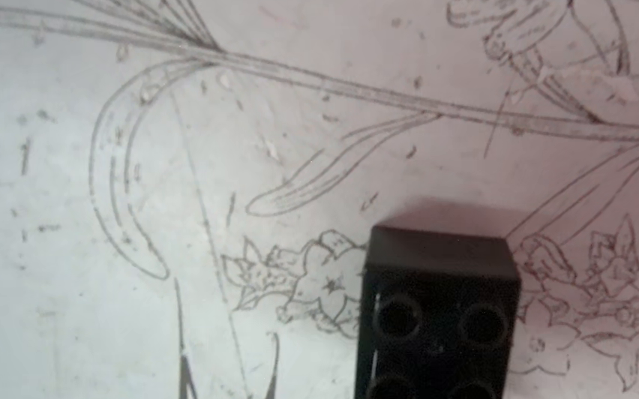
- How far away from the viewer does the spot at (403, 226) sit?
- Approximately 11.5 cm.
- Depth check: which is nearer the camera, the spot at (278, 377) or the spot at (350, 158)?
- The spot at (350, 158) is closest.
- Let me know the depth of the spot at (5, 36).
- 12.0 cm.
